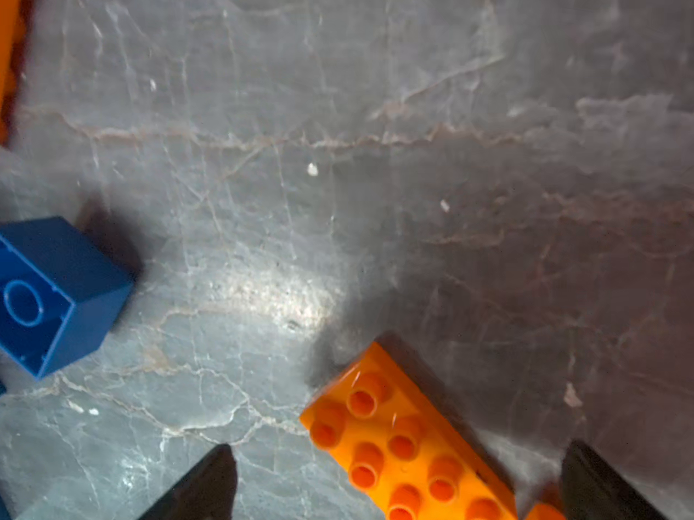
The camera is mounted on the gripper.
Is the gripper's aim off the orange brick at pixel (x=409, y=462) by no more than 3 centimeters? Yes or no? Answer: yes
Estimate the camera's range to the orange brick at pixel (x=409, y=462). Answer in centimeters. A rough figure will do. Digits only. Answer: 11
